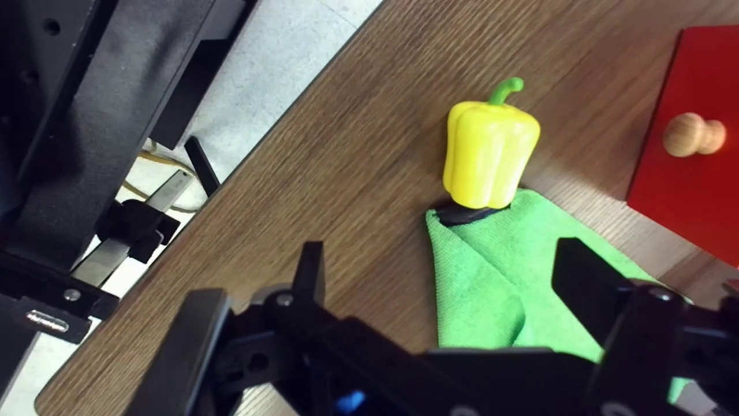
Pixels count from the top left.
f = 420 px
What is the maximum extent of the yellow pepper in mm? Roughly is fine.
70
From where this photo was taken, how far away is the yellow pepper in mm? Roughly is fine.
234
The yellow pepper — how wide is it in reality in mm? Roughly is fine.
49
Please give distance of the red drawer @ x=702, y=184 from the yellow pepper @ x=491, y=153. Measure in mm. Roughly is fine.
114
